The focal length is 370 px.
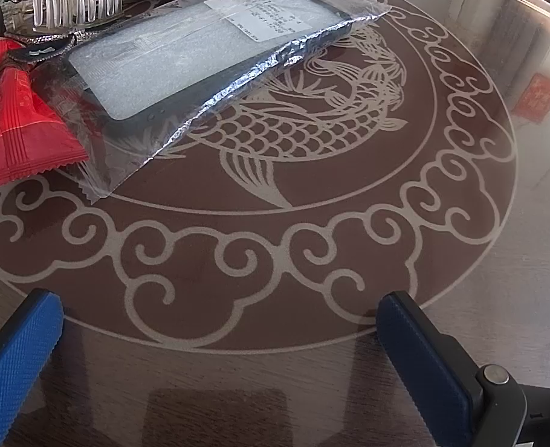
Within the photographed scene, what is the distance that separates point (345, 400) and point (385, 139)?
115 mm

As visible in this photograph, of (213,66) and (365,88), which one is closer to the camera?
(213,66)

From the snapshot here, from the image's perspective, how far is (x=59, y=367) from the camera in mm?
98

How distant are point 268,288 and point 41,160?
0.096 meters

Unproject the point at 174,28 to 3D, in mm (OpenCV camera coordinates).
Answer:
(-52, -106, 175)

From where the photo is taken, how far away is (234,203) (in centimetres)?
13.9

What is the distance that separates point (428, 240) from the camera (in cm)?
14.1

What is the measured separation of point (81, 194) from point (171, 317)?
0.063m

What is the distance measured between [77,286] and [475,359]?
14.6cm

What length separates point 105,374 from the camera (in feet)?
0.330

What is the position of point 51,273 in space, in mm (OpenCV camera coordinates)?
(-78, 20, 114)

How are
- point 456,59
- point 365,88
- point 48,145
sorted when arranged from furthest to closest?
point 456,59 > point 365,88 > point 48,145

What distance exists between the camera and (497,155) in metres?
0.174

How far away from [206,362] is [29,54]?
0.163 meters

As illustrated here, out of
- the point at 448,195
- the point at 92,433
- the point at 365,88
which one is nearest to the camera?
the point at 92,433

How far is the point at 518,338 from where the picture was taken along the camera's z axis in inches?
4.86

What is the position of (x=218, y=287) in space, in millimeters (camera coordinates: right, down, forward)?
(-18, 21, 122)

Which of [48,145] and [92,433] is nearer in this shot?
[92,433]

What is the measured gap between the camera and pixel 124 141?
14.1 cm

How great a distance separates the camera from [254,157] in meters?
0.152

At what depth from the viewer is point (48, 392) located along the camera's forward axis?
93 millimetres

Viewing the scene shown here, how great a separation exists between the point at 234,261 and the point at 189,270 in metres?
0.016

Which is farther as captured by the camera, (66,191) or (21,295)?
(66,191)
